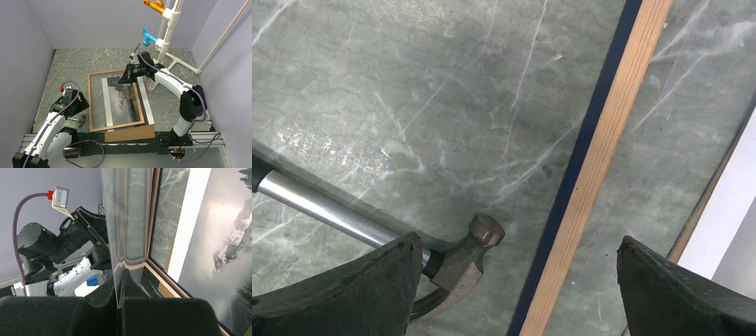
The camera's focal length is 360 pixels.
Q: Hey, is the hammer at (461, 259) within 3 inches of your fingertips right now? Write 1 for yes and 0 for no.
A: 1
